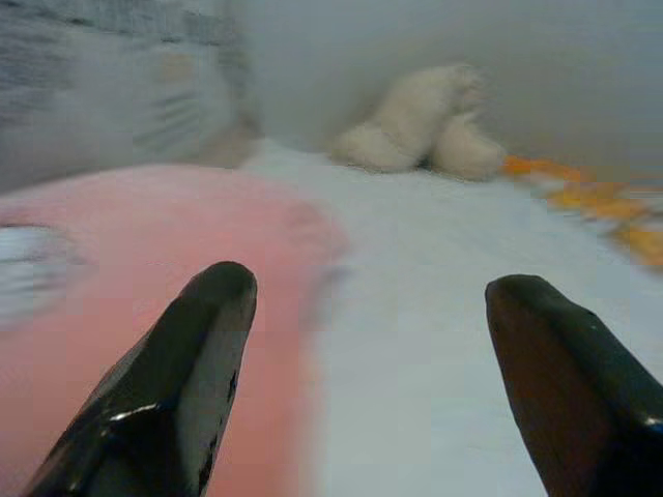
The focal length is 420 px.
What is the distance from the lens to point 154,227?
0.278 metres

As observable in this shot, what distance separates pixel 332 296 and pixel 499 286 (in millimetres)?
387

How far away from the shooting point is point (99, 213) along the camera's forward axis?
0.267 m

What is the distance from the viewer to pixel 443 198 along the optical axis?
92.7 centimetres

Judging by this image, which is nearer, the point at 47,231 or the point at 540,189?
the point at 47,231

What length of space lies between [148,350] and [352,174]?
954 mm

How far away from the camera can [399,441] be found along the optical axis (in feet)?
1.001

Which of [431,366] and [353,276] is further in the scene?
[353,276]

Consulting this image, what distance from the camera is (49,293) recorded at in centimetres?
20.3

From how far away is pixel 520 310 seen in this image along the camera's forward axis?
84 millimetres

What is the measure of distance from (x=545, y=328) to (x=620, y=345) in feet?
0.037

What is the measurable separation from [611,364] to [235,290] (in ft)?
0.226

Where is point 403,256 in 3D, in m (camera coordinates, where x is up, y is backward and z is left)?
(-0.009, -0.613, -0.100)

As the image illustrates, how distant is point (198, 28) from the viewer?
2.712ft

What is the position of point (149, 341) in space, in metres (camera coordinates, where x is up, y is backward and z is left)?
(-0.015, -0.068, 0.030)

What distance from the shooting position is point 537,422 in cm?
7.9

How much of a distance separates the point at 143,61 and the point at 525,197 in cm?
88.6

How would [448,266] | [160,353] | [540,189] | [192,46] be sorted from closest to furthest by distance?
[160,353] < [448,266] < [192,46] < [540,189]

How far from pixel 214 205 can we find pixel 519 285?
10.97 inches

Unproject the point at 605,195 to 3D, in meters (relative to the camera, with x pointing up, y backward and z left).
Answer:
(0.151, -1.152, -0.745)

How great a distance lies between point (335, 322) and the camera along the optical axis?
0.432m

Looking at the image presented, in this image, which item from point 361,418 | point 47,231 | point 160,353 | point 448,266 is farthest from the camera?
point 448,266

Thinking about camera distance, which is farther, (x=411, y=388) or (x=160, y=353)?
(x=411, y=388)
